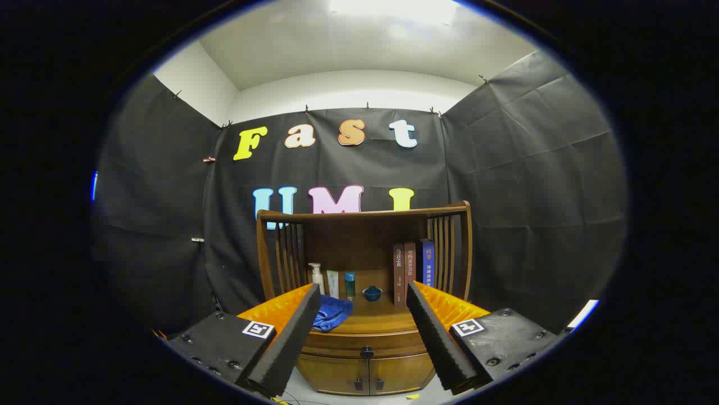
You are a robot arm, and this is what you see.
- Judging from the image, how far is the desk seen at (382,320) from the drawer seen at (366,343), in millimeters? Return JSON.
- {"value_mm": 110}
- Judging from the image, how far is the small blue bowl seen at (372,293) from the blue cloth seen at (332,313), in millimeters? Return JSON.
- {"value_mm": 204}
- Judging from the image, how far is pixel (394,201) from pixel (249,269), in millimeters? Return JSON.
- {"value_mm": 1086}
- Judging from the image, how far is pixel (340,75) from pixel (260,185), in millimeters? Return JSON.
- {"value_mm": 1474}
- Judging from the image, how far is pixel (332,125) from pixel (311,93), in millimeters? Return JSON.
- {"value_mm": 582}
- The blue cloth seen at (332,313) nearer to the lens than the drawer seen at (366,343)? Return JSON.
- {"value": false}
